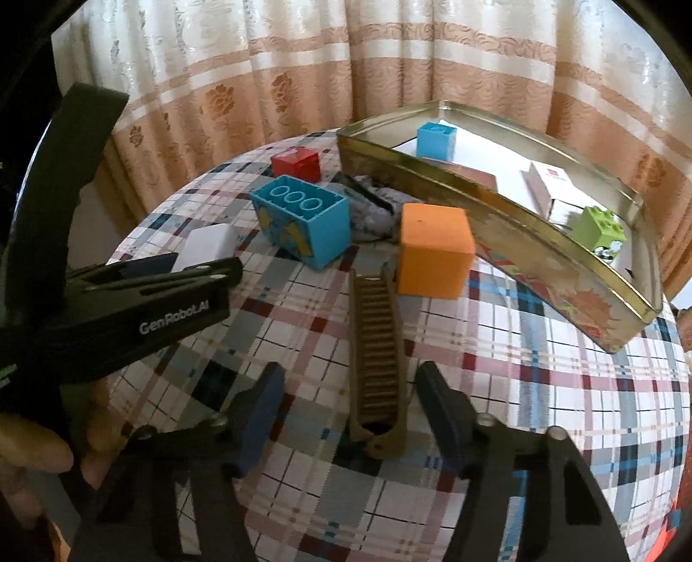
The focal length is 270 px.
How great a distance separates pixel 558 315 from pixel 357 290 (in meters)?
0.135

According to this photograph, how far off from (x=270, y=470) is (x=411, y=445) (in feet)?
0.214

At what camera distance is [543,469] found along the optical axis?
50mm

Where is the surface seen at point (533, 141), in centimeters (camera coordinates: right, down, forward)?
(21.8, -18.6, 21.6)

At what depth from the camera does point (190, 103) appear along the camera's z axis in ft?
1.316

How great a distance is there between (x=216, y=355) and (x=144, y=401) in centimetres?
5.8

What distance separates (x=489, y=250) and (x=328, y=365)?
127 mm

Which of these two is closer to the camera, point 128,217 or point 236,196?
point 236,196

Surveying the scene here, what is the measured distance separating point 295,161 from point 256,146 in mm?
469

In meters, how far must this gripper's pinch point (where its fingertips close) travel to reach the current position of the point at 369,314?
0.030

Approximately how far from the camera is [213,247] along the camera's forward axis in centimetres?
16.2

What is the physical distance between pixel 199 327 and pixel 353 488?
93mm

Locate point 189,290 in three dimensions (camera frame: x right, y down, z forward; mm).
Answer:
(-59, -3, 86)

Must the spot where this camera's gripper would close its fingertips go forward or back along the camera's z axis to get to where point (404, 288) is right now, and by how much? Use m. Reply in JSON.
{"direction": "forward", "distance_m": 0.020}

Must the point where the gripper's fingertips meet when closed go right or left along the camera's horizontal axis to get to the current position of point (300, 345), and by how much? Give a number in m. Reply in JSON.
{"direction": "left", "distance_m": 0.027}

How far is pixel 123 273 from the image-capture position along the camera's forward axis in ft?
0.418

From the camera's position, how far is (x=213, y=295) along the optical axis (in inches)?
3.87

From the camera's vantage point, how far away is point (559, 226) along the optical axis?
0.170 metres

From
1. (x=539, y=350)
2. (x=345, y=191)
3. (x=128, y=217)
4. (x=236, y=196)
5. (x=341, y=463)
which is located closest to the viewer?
(x=341, y=463)

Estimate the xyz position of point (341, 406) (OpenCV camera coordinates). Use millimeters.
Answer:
(-3, 51, 117)

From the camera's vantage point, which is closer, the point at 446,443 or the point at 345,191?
the point at 446,443

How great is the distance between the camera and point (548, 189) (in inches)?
6.41

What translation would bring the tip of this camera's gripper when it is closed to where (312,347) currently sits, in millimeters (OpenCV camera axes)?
(-20, -10, 8)

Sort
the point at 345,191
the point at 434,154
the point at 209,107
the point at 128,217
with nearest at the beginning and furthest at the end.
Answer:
1. the point at 345,191
2. the point at 434,154
3. the point at 209,107
4. the point at 128,217

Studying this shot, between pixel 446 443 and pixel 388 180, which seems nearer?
pixel 446 443

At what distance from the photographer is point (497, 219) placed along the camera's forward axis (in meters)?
0.139

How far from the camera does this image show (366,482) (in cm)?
9.4
